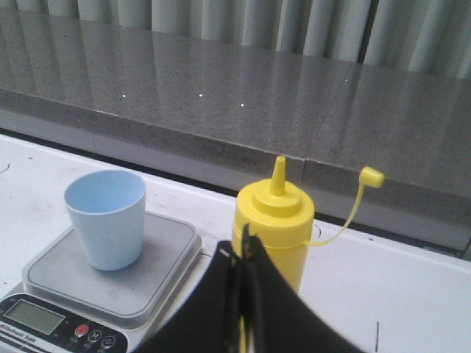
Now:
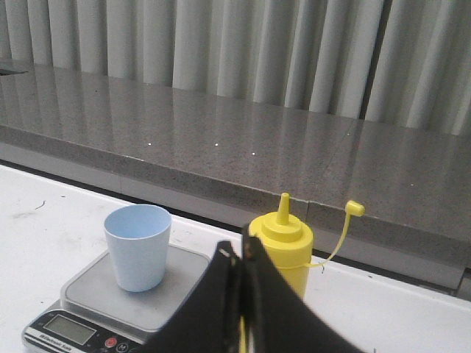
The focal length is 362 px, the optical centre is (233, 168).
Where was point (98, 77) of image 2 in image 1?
[67, 21]
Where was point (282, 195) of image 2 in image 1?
[278, 158]
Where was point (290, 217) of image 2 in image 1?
[286, 185]
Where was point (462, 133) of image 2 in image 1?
[468, 76]
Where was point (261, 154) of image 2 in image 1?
[251, 106]
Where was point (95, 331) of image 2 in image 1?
[63, 317]
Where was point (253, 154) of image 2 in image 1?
[242, 105]
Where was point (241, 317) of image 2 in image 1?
on the gripper
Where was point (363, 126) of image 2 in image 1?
[362, 71]
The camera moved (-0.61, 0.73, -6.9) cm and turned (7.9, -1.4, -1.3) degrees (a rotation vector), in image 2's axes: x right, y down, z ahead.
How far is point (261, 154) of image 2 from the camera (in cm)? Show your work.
In image 1: (251, 106)
Lens distortion: small
With the camera's turn undone = (251, 106) rotated by (-7.9, 1.4, 1.3) degrees = (260, 157)
Disparity in y = 157 - 154 = 3 px, too small to triangulate
Depth by eye ≈ 73.6 cm
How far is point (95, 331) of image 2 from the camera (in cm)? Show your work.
In image 1: (63, 317)
Lens distortion: small
With the camera's turn undone = (63, 317) rotated by (-7.9, 1.4, 1.3) degrees = (58, 373)
Disparity in y = 373 - 331 = 42 px
Pixels from centre = 373 - 168 = 205 px
Depth = (focal length · move down - pixels from centre · move ahead) / disparity = (362 · 0.73 - 205 · (-6.9)) / 42 = (264.26 - (-1414.5)) / 42 = 1678.76 / 42 = 40.0 cm
